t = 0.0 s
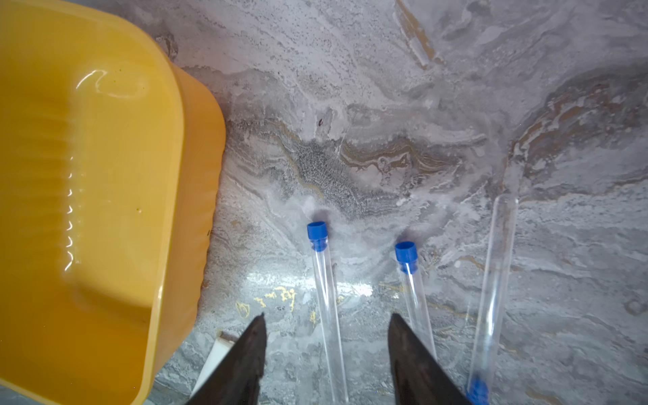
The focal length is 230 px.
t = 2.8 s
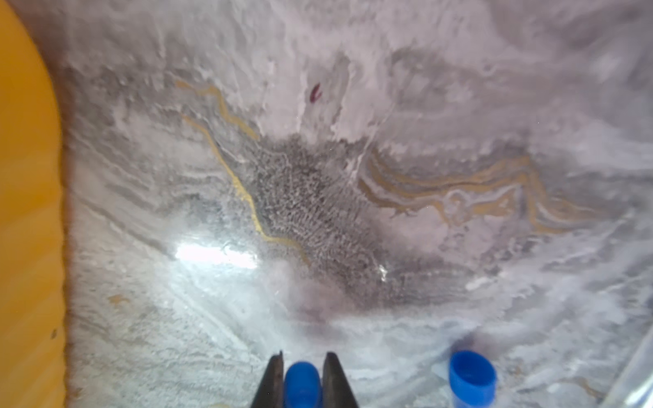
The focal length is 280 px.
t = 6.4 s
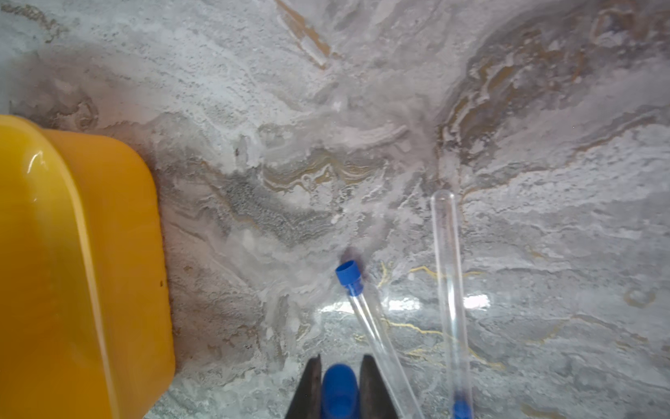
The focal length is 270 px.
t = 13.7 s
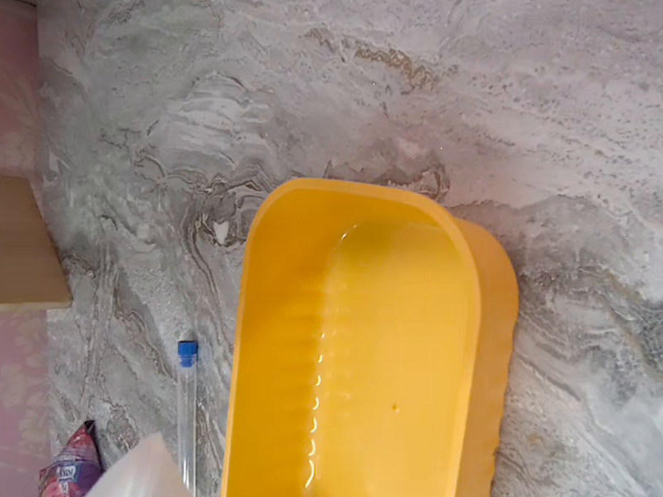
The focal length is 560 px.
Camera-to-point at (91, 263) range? approx. 25.5 inches
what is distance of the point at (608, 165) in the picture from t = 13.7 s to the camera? approx. 10.1 inches
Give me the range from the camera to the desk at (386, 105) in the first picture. approx. 6.6 inches
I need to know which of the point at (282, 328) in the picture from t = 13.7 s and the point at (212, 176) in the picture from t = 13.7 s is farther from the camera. the point at (212, 176) in the picture from t = 13.7 s
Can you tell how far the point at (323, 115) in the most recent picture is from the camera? approx. 15.5 inches
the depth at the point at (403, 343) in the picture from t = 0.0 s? approx. 3.1 inches
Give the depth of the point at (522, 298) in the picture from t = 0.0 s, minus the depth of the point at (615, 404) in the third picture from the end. 1.9 inches
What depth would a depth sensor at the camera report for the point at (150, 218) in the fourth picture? approx. 21.9 inches
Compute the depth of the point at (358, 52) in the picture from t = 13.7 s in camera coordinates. approx. 14.6 inches
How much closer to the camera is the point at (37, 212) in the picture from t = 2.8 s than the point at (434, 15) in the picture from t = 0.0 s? 3.2 inches
